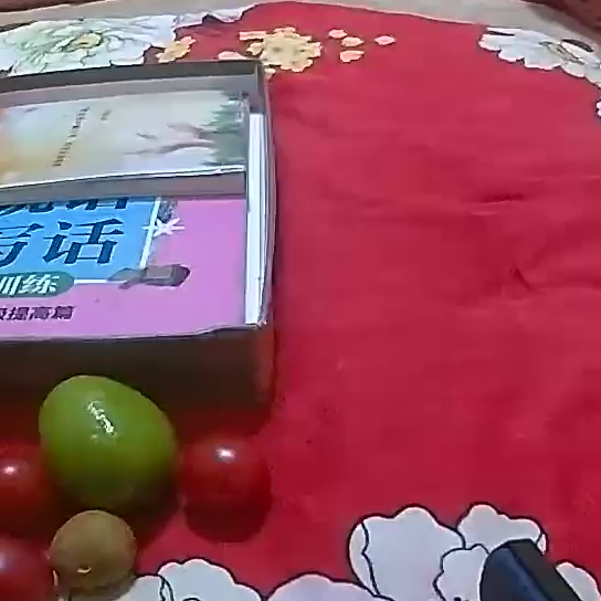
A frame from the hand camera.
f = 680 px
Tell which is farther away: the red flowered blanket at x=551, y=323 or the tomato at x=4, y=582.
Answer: The red flowered blanket is further.
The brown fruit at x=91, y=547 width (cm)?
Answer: Best guess: 2.7 centimetres.
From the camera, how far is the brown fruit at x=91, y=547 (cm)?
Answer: Roughly 20.3 centimetres from the viewpoint.
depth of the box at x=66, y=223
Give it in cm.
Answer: 35.2 centimetres, roughly.
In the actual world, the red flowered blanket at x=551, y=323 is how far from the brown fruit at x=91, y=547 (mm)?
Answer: Roughly 209 millimetres in a straight line.
